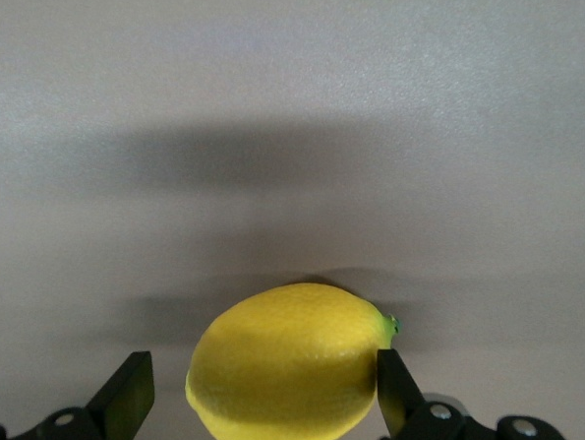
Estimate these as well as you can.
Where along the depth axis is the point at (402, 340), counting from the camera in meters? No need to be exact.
0.18
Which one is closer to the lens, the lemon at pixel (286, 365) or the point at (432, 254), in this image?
lemon at pixel (286, 365)
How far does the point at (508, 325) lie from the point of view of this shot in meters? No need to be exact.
0.18
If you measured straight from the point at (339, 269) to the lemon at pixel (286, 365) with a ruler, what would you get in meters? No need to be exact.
0.06
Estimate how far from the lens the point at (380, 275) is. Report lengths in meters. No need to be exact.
0.17
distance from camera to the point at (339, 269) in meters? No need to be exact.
0.18
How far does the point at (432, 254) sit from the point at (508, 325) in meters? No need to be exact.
0.05
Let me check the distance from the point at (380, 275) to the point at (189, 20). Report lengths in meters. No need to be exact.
0.14
